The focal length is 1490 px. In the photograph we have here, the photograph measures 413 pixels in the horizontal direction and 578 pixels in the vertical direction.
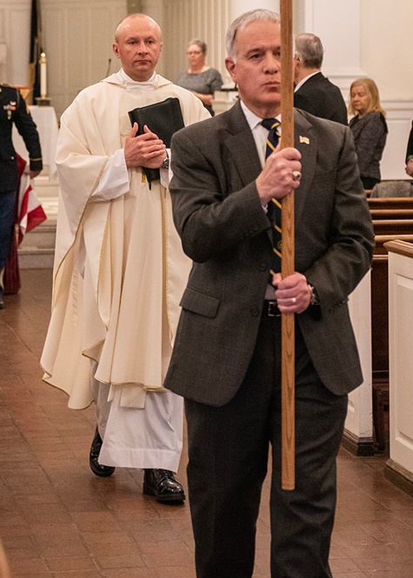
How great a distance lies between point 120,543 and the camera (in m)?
5.08

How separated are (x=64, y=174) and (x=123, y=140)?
0.27 meters

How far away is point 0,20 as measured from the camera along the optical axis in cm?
1826

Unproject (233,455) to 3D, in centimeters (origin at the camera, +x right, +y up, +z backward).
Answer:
(7, -42, -381)

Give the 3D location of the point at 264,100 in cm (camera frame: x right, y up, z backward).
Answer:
(15, 47, -373)

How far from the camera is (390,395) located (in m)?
6.03

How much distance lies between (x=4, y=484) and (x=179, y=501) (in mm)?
736

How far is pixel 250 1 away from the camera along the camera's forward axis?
12.1m

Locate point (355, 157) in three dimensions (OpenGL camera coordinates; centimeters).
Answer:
(37, 33, -374)

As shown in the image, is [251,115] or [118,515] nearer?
[251,115]

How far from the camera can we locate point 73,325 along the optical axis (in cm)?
598

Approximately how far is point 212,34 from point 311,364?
11623mm

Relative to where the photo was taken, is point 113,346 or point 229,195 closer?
point 229,195

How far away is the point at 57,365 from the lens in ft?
19.8

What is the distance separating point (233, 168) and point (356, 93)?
622 cm

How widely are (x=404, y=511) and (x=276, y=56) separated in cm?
236

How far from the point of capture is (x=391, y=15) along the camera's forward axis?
41.0 ft

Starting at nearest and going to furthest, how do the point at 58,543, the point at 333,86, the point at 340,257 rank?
1. the point at 340,257
2. the point at 58,543
3. the point at 333,86

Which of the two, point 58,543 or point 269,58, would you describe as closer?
point 269,58

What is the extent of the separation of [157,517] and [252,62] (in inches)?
87.3

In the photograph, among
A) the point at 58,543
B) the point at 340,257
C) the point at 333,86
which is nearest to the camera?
the point at 340,257

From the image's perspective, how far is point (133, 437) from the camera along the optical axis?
18.5ft

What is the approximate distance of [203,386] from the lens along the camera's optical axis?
3.71m
